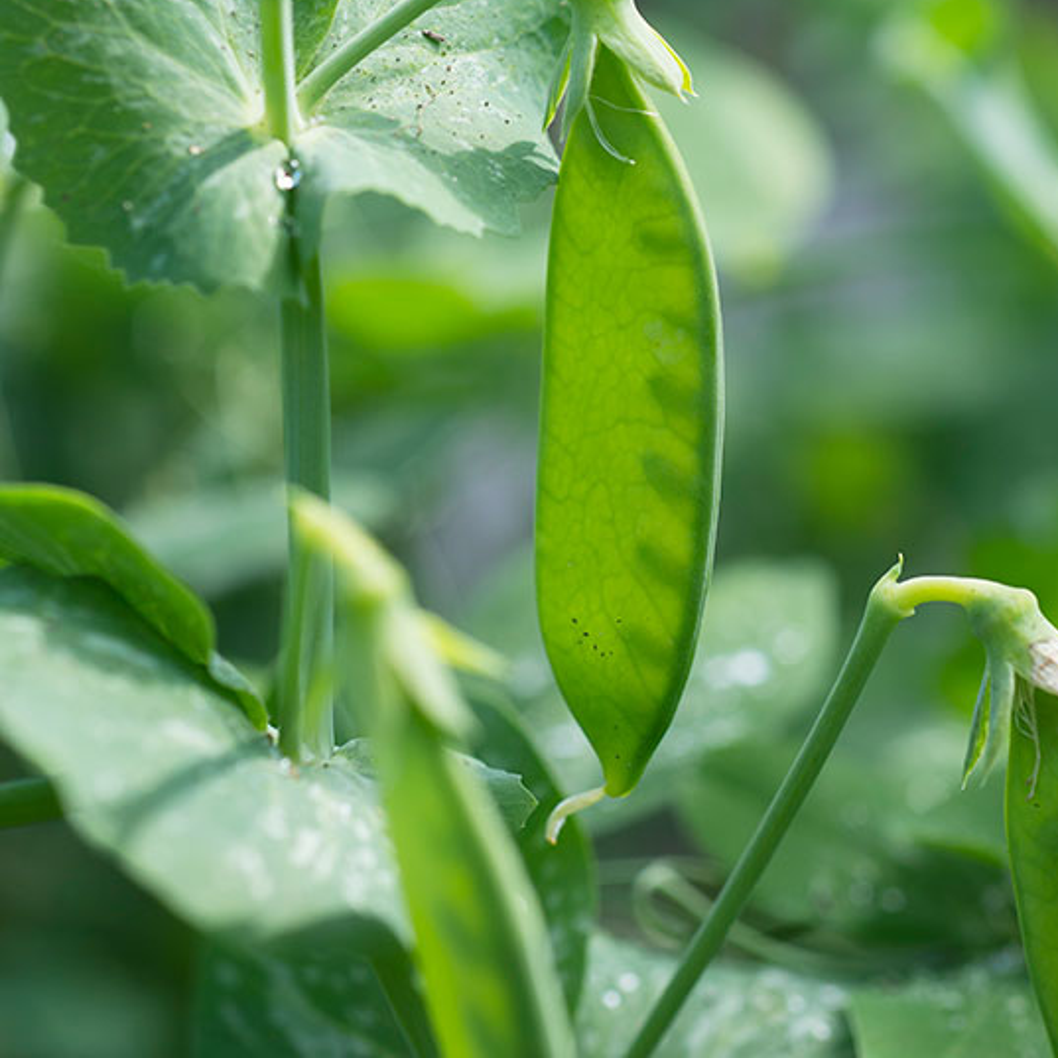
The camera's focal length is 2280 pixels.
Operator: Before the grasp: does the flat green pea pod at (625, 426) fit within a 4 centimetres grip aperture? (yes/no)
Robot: yes
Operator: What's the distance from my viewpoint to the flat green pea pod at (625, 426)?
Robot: 22.5 centimetres
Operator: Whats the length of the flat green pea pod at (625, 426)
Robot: 7.3 centimetres
